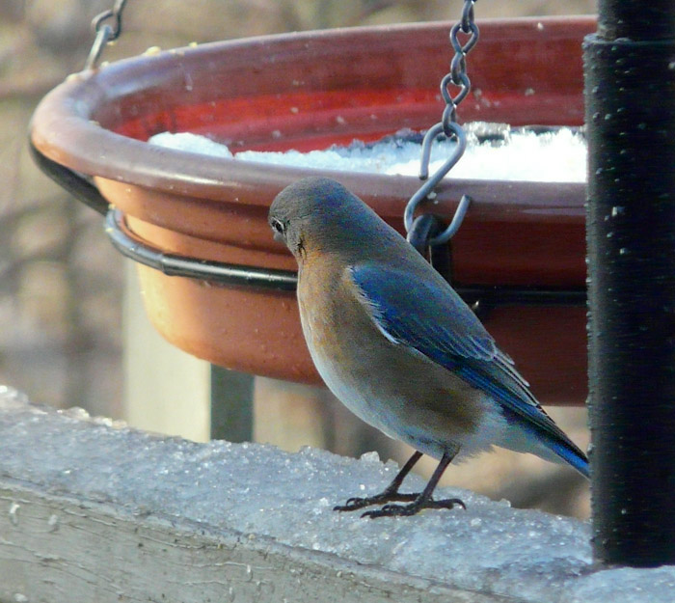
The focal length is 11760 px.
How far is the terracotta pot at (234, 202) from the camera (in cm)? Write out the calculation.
Edges: (31, 117), (584, 117)
Real size ≈ 20.9 cm
Size in pixels = 584 − 31 = 553 px
Depth = focal length × real size ÷ size in pixels = 11760 × 20.9 ÷ 553 = 444.5 cm
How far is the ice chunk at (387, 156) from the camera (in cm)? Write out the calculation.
Edges: (150, 137), (585, 158)
Real size ≈ 16.7 cm
Size in pixels = √((585 − 150)² + (158 − 137)²) = 436 px
Depth = focal length × real size ÷ size in pixels = 11760 × 16.7 ÷ 436 = 450.4 cm
